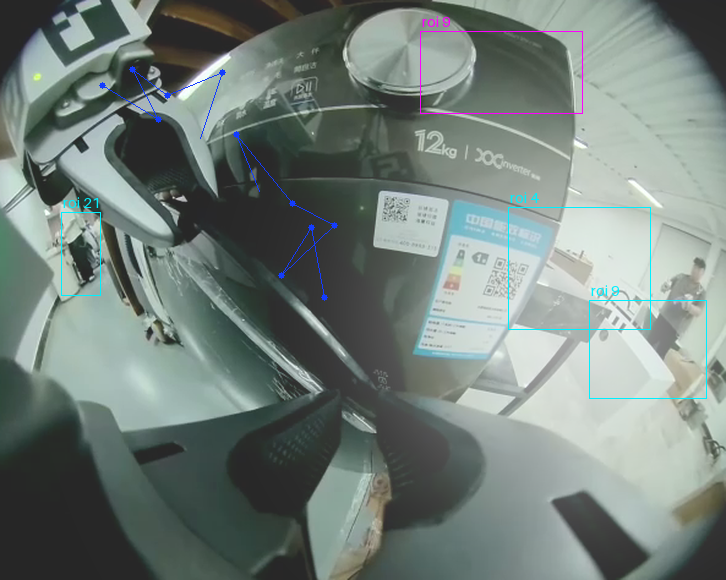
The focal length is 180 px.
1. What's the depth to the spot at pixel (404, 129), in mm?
84
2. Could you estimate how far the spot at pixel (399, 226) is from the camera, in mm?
109
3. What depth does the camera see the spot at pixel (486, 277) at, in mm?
109
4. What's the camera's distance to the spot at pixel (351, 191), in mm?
107
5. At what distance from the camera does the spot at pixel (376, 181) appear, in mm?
101
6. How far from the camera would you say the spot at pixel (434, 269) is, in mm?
115
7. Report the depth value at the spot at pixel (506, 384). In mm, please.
742
